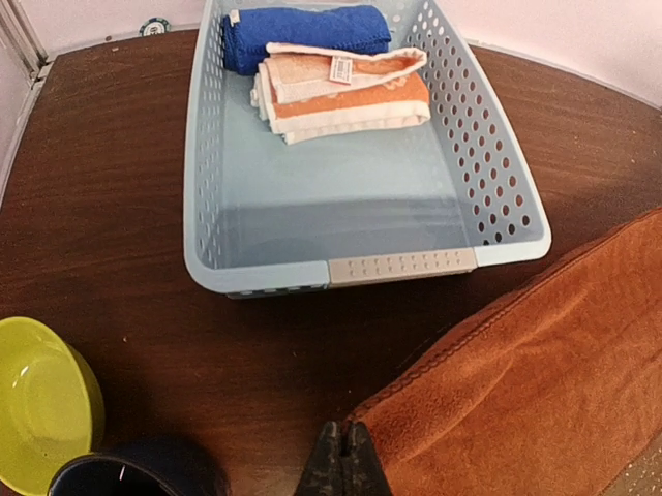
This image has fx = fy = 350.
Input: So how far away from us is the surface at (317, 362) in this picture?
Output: The depth is 227 millimeters.
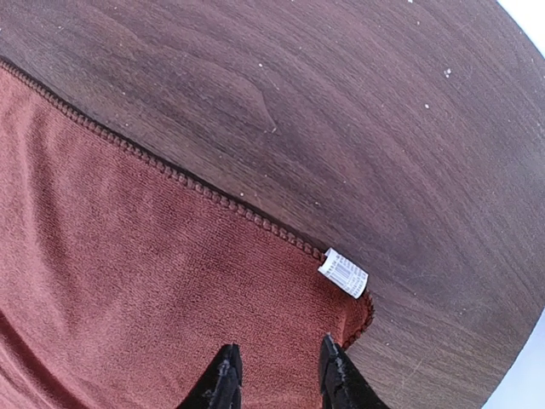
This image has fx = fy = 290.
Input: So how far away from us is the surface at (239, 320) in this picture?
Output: The depth is 145 millimeters.
